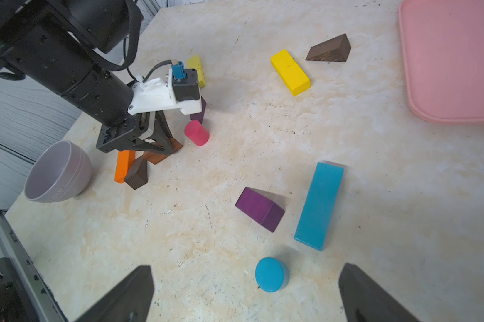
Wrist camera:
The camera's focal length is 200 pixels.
- Which way, left or right, is the wrong direction to pan the camera to centre the teal bar? Answer in JSON.
- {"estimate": "left"}
- A hand reaching in from which edge of the photo is more likely to knock the teal bar, right or left? Answer in JSON.
- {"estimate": "right"}
- Scrolling through this picture from its upper end, which of the blue cylinder @ <271, 274> or the teal bar do you come across first? Answer in JSON.
- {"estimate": "the teal bar"}
